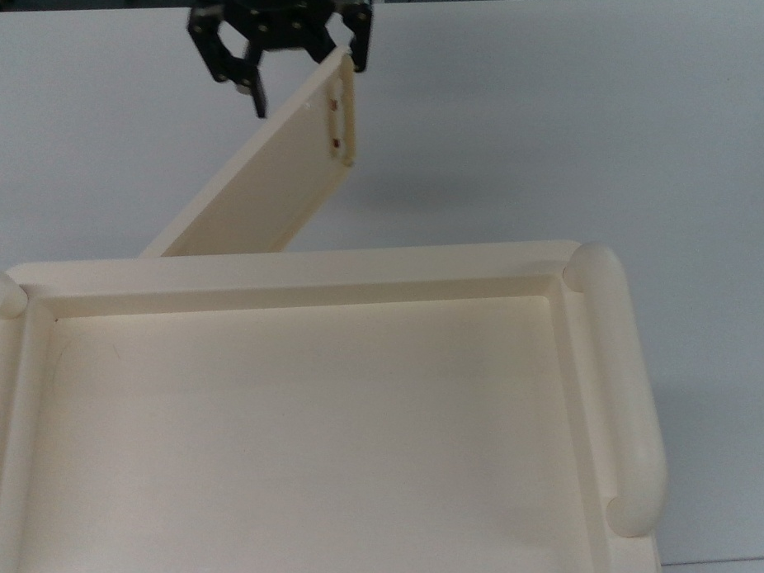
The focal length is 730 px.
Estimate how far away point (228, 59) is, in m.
0.600
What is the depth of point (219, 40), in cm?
58.7
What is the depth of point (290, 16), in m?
0.550
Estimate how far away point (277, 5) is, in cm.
51.8
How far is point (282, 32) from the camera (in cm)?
56.6
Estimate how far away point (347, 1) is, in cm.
55.7
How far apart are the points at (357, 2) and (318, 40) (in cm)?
5.0
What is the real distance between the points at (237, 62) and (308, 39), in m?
0.072
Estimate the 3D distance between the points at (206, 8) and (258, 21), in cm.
4.4
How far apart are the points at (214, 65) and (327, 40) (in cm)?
9.2
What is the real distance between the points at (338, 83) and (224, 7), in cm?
11.2
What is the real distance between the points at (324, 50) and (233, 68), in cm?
7.8
